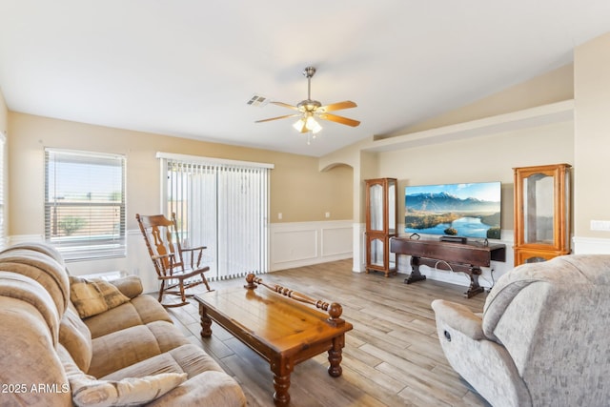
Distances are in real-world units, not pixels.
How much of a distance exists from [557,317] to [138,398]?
1871 millimetres

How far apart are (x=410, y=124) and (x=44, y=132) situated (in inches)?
213

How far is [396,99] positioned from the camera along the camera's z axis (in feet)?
13.8

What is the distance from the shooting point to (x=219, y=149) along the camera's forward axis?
5086mm

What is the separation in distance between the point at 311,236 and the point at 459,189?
120 inches

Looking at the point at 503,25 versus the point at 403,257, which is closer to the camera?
the point at 503,25

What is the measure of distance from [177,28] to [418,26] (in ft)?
7.17

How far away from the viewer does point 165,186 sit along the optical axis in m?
4.47

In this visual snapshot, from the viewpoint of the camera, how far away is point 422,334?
9.74 feet

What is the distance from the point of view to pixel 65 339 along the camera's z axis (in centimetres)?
148

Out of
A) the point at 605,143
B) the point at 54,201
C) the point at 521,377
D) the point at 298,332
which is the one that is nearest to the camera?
the point at 521,377

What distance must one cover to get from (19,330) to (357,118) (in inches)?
178

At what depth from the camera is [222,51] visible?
2.80 metres

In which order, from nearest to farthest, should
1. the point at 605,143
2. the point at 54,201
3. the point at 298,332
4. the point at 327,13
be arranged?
the point at 298,332 < the point at 327,13 < the point at 605,143 < the point at 54,201

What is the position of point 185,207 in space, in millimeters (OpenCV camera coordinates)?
(-1895, 60, 4633)

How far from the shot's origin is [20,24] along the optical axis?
7.33ft

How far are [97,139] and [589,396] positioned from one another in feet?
17.5

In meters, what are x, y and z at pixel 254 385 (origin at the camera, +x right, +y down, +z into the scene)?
(-0.37, 1.34, 2.15)

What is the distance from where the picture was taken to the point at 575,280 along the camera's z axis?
4.62 ft

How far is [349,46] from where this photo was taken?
2924 mm

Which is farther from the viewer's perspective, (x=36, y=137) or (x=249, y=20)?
(x=36, y=137)

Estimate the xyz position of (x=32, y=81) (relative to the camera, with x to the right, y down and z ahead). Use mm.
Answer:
(-2728, -1223, 2932)

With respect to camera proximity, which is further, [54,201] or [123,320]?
[54,201]
